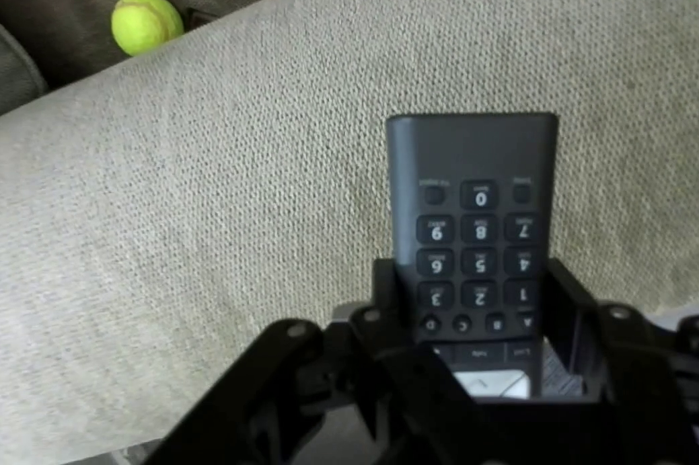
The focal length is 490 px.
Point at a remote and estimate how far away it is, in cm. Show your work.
Position in the image: (472, 160)
Edges: (393, 255), (547, 255)
Span in pixels = 547 - 393 = 154 px
Physical span ~ 4.6 cm
Depth = focal length * physical span / span in pixels = 490 * 4.6 / 154 = 14.6 cm
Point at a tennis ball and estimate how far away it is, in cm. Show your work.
Position in the image: (146, 19)
Edges: (113, 34), (173, 6)
Span in pixels = sqrt((173 - 113)**2 + (34 - 6)**2) = 66 px
Physical span ~ 6.0 cm
Depth = focal length * physical span / span in pixels = 490 * 6.0 / 66 = 44.5 cm
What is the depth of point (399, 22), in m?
0.261
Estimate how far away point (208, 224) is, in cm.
27.4
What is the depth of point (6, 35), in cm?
42.5
